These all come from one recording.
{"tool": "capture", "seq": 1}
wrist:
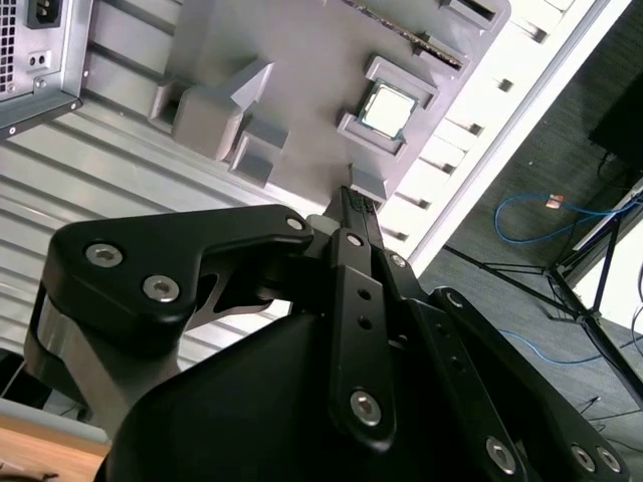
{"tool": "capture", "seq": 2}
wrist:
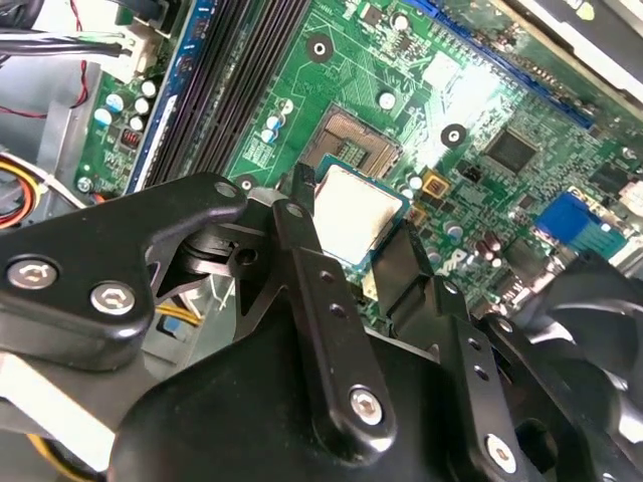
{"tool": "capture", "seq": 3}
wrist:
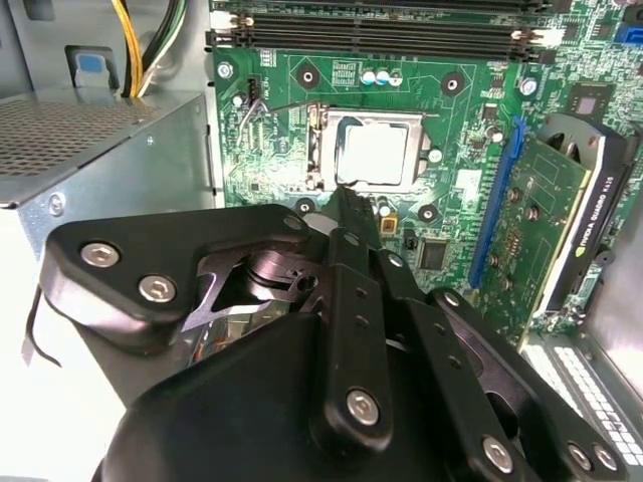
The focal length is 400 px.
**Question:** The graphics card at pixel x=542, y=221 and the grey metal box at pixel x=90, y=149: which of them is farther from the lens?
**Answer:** graphics card

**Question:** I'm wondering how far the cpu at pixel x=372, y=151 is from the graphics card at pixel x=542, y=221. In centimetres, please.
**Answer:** 9.2

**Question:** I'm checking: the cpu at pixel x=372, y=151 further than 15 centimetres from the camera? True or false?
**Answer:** True

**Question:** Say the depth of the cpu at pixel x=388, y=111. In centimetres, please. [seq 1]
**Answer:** 31.2

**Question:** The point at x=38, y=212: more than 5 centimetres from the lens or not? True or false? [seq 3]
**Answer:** True

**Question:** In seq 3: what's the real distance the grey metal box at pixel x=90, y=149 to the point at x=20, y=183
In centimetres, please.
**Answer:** 3.0

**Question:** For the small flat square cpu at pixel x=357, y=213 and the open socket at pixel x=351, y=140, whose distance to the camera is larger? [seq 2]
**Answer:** open socket

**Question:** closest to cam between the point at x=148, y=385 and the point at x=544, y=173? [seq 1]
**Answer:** point at x=148, y=385

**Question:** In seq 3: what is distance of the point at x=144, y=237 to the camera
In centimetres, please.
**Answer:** 8.3

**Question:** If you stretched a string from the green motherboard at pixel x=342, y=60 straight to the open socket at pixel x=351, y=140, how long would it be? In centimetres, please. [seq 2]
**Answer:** 3.6

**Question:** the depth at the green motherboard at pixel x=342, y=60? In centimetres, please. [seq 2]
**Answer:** 17.6

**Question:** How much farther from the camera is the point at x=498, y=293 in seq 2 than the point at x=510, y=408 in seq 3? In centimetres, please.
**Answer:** 13.7

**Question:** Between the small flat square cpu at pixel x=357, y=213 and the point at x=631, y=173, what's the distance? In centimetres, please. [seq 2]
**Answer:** 15.2

